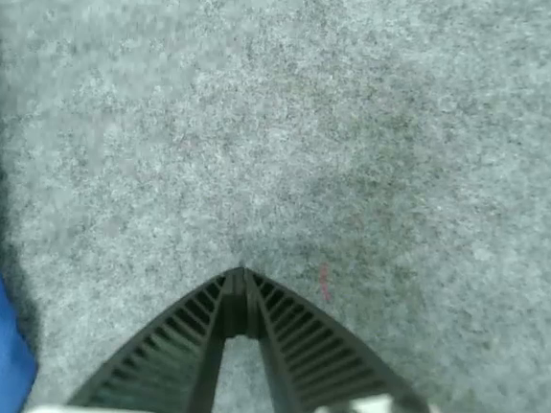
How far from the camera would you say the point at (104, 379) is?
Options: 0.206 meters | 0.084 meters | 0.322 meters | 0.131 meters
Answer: 0.084 meters
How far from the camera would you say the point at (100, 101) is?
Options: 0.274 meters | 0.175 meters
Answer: 0.175 meters
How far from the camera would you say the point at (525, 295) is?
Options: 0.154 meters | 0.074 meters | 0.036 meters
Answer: 0.154 meters
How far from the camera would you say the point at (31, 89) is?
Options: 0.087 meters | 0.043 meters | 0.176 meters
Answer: 0.176 meters
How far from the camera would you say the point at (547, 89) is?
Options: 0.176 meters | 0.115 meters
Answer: 0.176 meters
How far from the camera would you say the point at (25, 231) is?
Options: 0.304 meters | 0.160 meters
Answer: 0.160 meters
